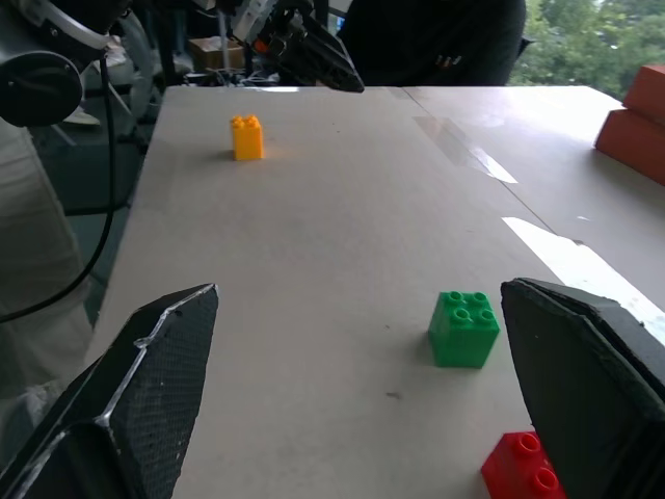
Checking: how far is the green cube @ (463,327) from my camera right now? Round it. Tell me briefly.
Maybe 9 in.
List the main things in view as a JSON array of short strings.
["black gripper fingers", "green toy brick", "red toy brick", "orange-yellow toy brick", "table", "strips of tape", "reddish-brown blocks", "robot arm", "black cable"]
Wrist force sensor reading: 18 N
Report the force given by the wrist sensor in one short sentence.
The wrist force sensor reads 18 N.
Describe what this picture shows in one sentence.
An open black gripper looks out over a pale table with a few colourful toy bricks on it, with another robot arm at the far end.
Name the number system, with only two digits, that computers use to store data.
Binary
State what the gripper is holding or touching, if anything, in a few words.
Nothing; the jaws are open
As seen in the photo, which lies farther from the camera: point (418,311) or the red cube @ (524,468)? Tell me briefly.
I think point (418,311).
